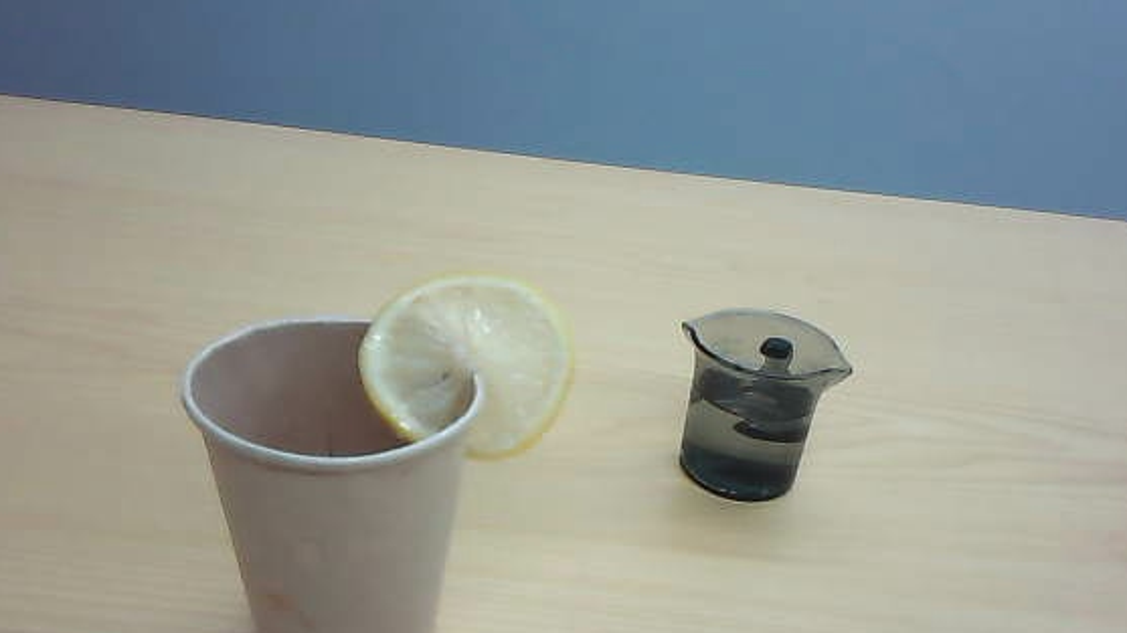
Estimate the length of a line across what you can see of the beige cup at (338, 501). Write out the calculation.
True size ~ 6.2 cm
Edges: (232, 534), (460, 464)
Size in the image = sqrt((460 - 232)**2 + (534 - 464)**2) = 239 px
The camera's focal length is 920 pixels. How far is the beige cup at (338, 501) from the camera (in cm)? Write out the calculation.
Depth = focal length * true size / size in the image = 920 * 6.2 / 239 = 23.9 cm
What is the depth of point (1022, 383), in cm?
49.3
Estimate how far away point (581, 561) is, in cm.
33.3
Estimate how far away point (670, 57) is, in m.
0.701
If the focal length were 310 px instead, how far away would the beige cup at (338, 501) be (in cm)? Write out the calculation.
Depth = focal length * true size / size in the image = 310 * 6.2 / 239 = 8.0 cm
